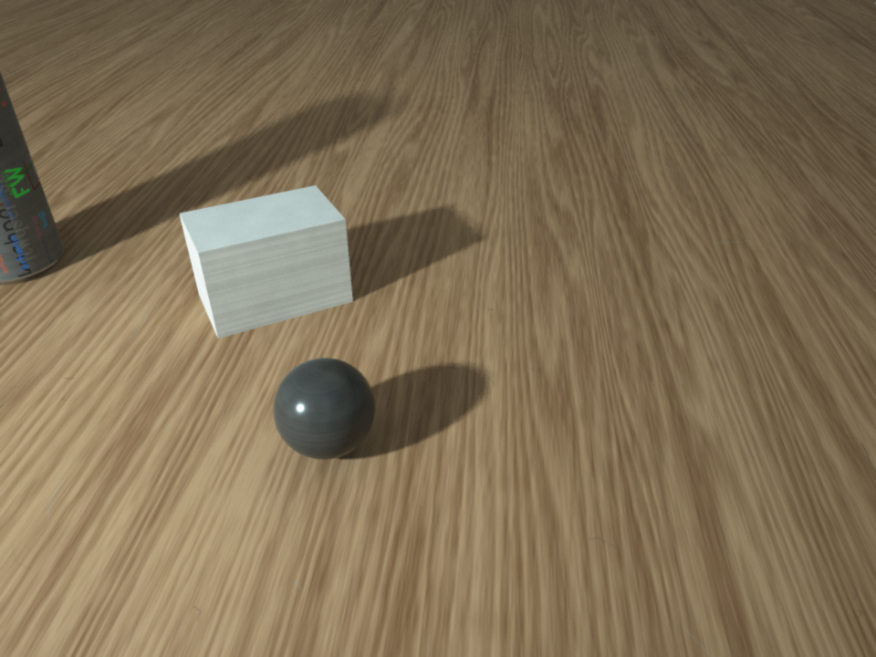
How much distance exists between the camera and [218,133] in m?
0.574

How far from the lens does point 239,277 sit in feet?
1.097

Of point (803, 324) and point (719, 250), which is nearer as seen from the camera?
point (803, 324)

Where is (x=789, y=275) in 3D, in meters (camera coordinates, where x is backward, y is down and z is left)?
(-0.393, -0.030, -0.197)

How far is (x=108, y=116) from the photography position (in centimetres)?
60.8

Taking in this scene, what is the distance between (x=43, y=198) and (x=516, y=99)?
411 mm

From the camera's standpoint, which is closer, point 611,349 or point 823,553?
point 823,553

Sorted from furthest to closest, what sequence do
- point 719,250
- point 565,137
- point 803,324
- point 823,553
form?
point 565,137 → point 719,250 → point 803,324 → point 823,553

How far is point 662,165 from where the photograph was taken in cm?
51.7

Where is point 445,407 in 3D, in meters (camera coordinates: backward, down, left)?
(-0.305, 0.034, -0.003)

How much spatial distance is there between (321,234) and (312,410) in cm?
11.6

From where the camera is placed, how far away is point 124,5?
97.2cm

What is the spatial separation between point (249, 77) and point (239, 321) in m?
0.441

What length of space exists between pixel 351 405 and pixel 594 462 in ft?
0.326

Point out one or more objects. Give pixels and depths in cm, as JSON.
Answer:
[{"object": "block", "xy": [268, 258], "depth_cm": 33.6}]

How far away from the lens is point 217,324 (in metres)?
0.342

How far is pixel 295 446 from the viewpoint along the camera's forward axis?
26.4 cm

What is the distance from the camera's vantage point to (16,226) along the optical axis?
1.220ft
